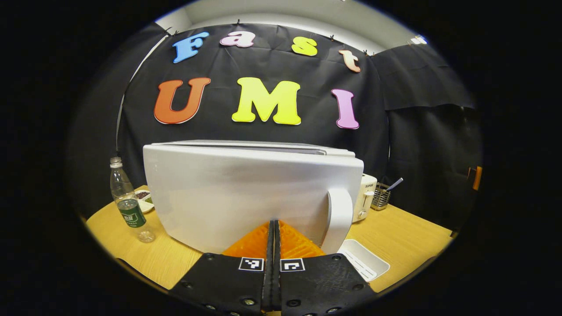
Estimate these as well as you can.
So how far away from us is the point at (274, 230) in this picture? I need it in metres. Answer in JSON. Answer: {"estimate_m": 0.121}
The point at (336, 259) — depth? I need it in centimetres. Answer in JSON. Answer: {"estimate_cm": 6.2}
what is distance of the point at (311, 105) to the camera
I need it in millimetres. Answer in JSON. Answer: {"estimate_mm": 665}
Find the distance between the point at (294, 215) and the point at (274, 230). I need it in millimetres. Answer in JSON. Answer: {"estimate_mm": 30}
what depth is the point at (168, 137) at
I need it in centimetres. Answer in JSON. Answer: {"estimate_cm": 49.0}
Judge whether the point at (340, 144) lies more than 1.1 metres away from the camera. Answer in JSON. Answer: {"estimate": false}
